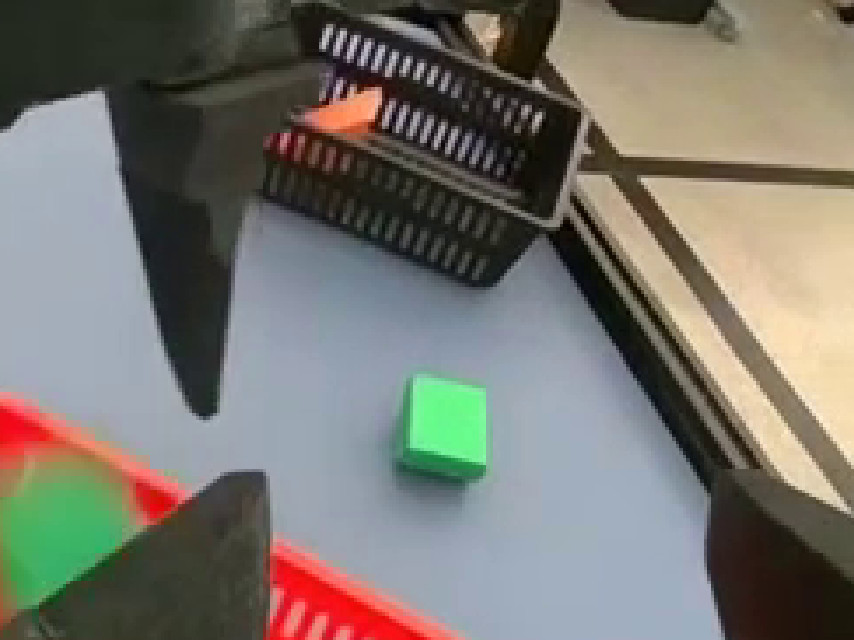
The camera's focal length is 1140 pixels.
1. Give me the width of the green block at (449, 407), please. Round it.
About 3 cm
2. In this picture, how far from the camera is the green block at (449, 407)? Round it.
About 40 cm
